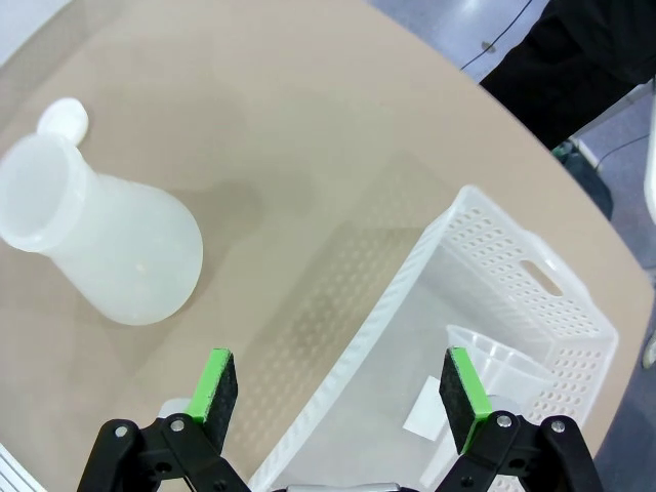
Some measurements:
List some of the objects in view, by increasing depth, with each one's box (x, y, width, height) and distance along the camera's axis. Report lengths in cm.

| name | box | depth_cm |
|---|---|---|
| white plastic bottle | [0, 134, 203, 191] | 17.7 |
| white paper card | [403, 376, 44, 66] | 29.2 |
| clear plastic cup | [447, 325, 108, 84] | 31.1 |
| white plastic basket | [249, 187, 369, 305] | 31.4 |

